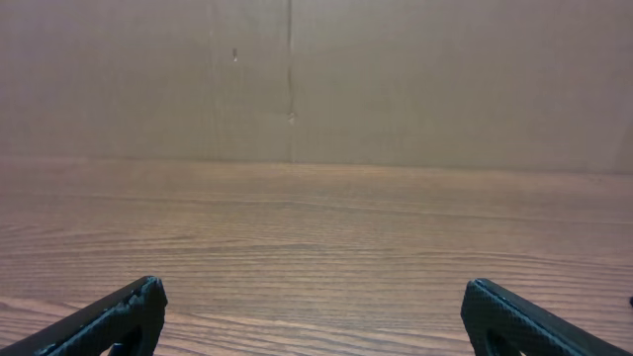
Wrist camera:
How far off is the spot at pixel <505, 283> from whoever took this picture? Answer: It's 0.345 metres away.
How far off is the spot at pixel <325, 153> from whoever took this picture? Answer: It's 0.630 metres away.
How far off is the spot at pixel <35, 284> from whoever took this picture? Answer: It's 0.350 metres away.
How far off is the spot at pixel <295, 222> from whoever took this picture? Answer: It's 0.454 metres away.
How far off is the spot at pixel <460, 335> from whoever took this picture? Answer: It's 0.288 metres away.
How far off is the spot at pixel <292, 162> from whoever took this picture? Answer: It's 0.644 metres away.
